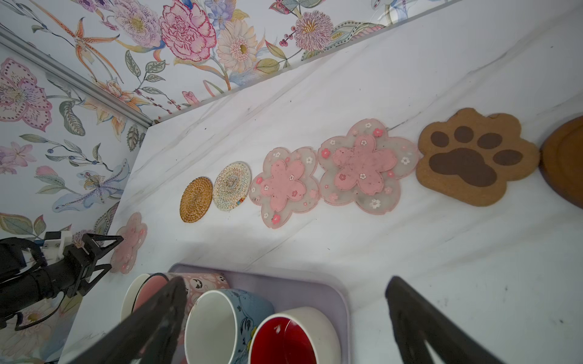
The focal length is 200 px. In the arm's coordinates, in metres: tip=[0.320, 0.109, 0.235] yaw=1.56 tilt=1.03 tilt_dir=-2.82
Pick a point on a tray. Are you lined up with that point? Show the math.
Tray: pixel (290, 293)
Going straight down, the gripper lands at: (361, 286)
Gap right in the picture ≈ -0.102 m
Gap up in the picture ≈ -0.009 m
Picture right, in the arm's axes = (cos(yaw), sin(yaw)) = (cos(1.56), sin(1.56)) = (0.011, 1.000)
Picture up, in the arm's axes = (-sin(yaw), cos(yaw)) = (-1.000, 0.011)
Move = gap right × picture right + gap up × picture up = -0.102 × (0.011, 1.000) + (-0.009) × (-1.000, 0.011) = (0.008, -0.102) m
New position = tip + move = (0.320, 0.109) + (0.008, -0.102) = (0.328, 0.007) m
Length of the move = √(0.008² + (-0.102)²) = 0.102 m
Lined up (within 0.02 m)? 0.102 ≥ 0.02, so no
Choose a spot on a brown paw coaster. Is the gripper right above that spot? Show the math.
Brown paw coaster: pixel (476, 152)
Going straight down, the gripper lands at: (361, 286)
Gap right in the picture ≈ 0.168 m
Gap up in the picture ≈ 0.140 m
Picture right, in the arm's axes = (cos(yaw), sin(yaw)) = (cos(1.56), sin(1.56)) = (0.011, 1.000)
Picture up, in the arm's axes = (-sin(yaw), cos(yaw)) = (-1.000, 0.011)
Move = gap right × picture right + gap up × picture up = 0.168 × (0.011, 1.000) + 0.140 × (-1.000, 0.011) = (-0.138, 0.170) m
New position = tip + move = (0.320, 0.109) + (-0.138, 0.170) = (0.182, 0.279) m
Length of the move = √((-0.138)² + 0.170²) = 0.219 m
Lined up (within 0.02 m)? 0.219 ≥ 0.02, so no
